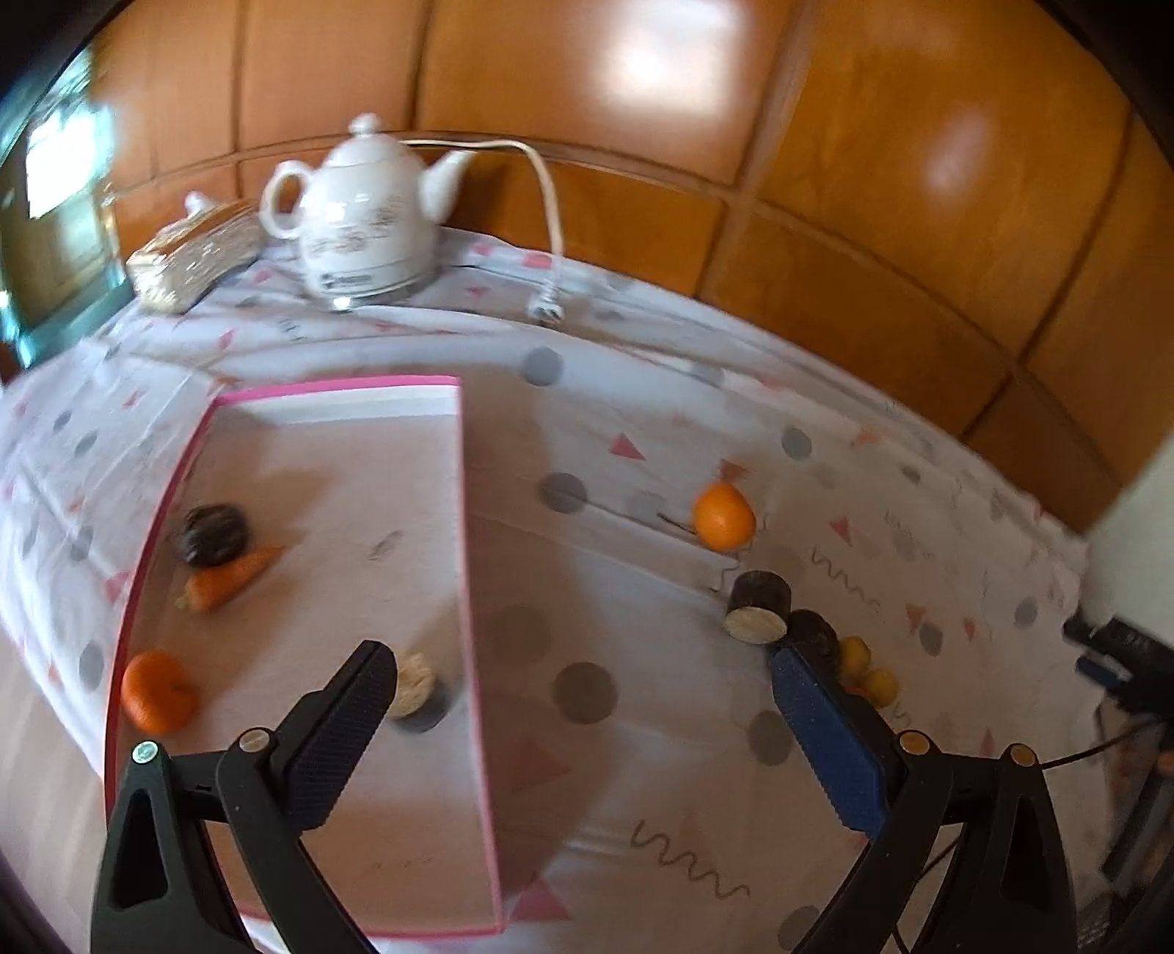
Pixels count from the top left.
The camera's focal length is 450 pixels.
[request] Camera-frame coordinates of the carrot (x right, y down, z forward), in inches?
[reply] (-7.3, 1.5, 6.5)
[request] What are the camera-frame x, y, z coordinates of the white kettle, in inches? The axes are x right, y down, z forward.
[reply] (-7.6, -10.5, 12.0)
